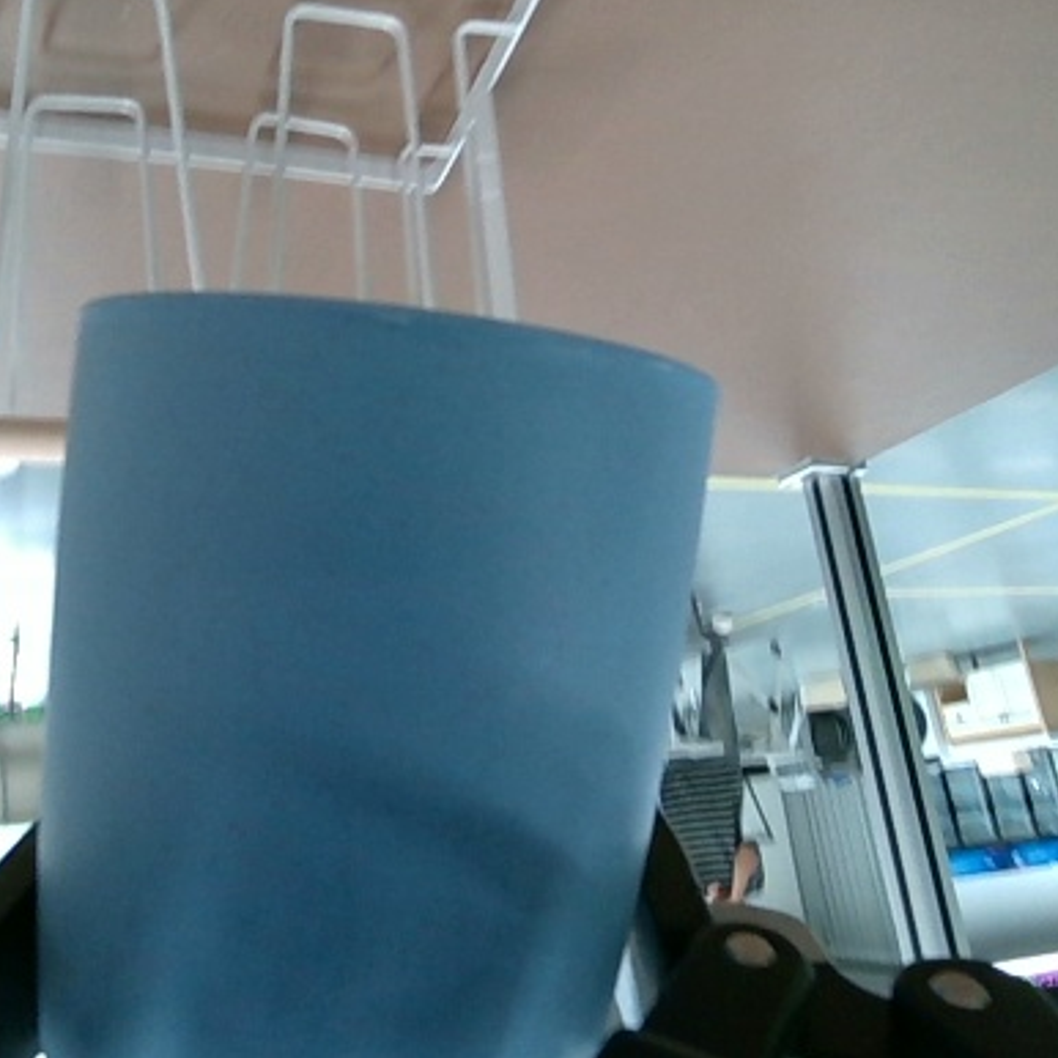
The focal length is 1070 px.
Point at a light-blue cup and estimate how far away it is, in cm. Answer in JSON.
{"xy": [374, 681], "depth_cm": 9.4}
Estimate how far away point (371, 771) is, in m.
0.095
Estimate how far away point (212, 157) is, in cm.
45.9
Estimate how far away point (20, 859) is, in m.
0.129
